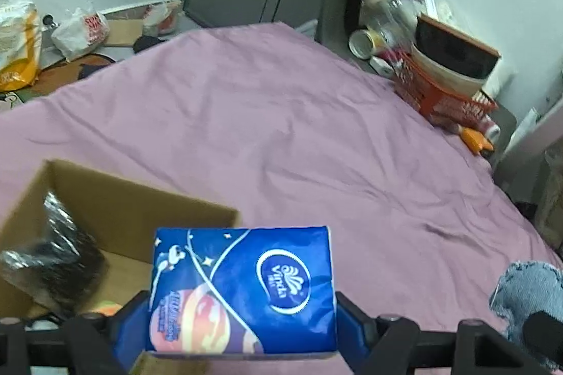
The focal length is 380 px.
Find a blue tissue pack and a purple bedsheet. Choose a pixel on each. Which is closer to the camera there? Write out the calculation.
Blue tissue pack: pixel (242, 291), depth ≈ 12.7 cm
Purple bedsheet: pixel (297, 133), depth ≈ 47.0 cm
Depths: 12.7 < 47.0
Closer to the camera: blue tissue pack
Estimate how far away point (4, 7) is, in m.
0.856
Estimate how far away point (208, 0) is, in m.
1.456
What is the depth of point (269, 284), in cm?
12.8
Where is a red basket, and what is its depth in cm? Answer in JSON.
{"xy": [445, 98], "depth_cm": 54.8}
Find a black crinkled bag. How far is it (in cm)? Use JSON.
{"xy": [58, 266], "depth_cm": 24.2}
